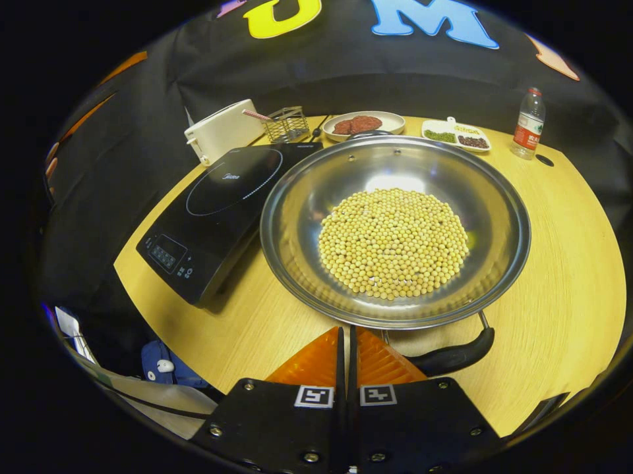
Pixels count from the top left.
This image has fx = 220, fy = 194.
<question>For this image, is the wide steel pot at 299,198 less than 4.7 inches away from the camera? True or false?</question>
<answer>false</answer>
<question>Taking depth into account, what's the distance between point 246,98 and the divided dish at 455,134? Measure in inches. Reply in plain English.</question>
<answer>The segment joining point 246,98 and the divided dish at 455,134 has a length of 29.4 inches.</answer>
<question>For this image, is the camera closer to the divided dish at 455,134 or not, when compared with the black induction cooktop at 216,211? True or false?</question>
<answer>false</answer>
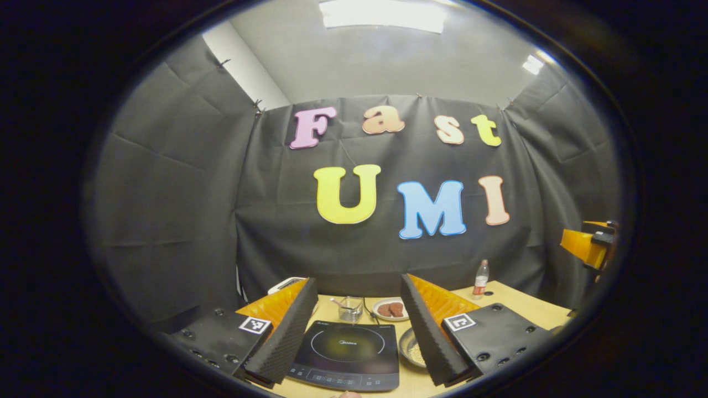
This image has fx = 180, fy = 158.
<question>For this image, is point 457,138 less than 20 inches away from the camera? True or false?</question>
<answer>false</answer>
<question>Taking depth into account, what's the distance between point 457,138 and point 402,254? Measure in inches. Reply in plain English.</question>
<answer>The segment joining point 457,138 and point 402,254 has a length of 35.6 inches.</answer>
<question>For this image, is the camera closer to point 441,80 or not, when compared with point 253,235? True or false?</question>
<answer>false</answer>
